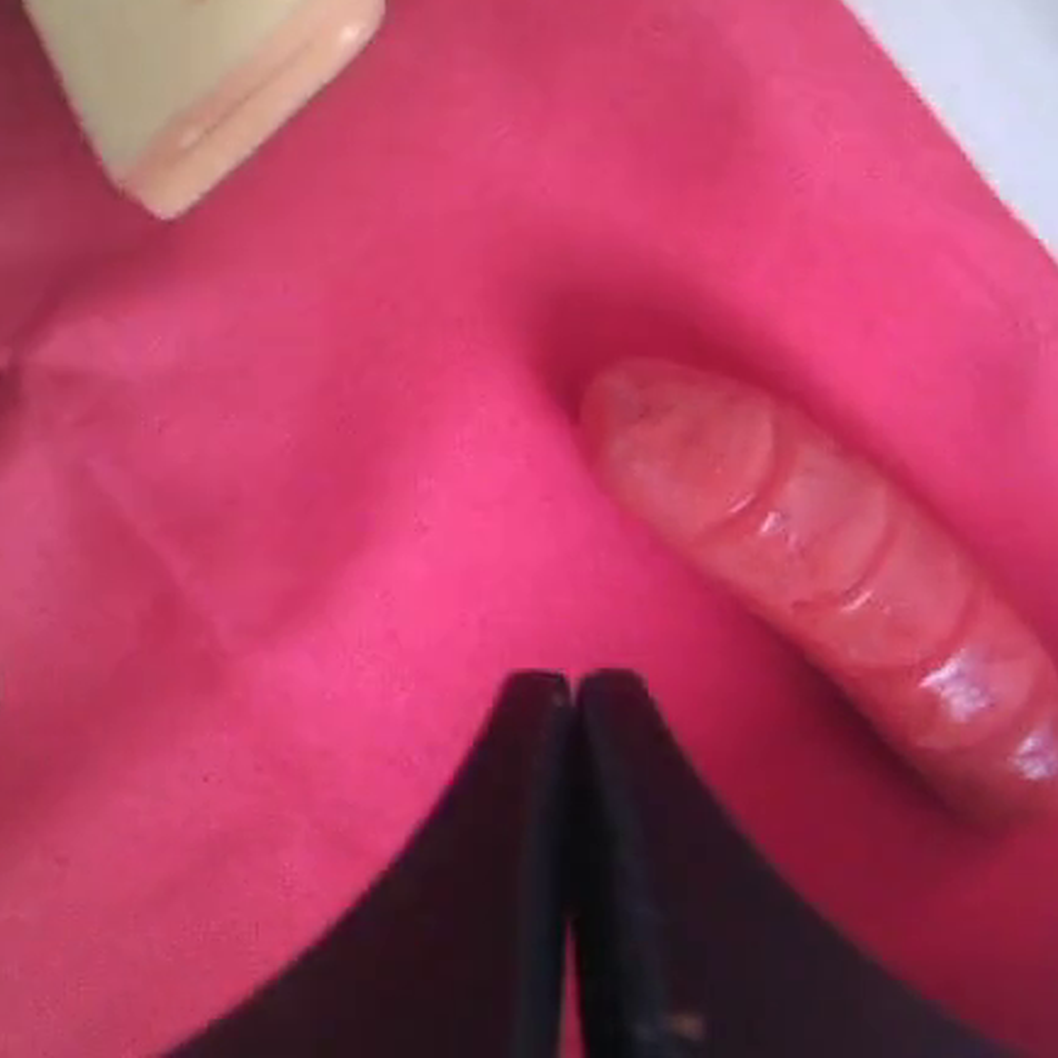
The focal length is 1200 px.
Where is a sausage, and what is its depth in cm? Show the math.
Location: (842, 591)
Endpoints: (787, 639), (913, 500)
Size in pixels = sqrt((913 - 787)^2 + (639 - 500)^2) = 188 px
Physical size: about 2.8 cm
Distance = focal length * physical size / size in pixels = 1200 * 2.8 / 188 = 17.9 cm
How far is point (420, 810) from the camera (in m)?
0.187
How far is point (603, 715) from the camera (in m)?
0.104
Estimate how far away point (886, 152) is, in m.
0.192
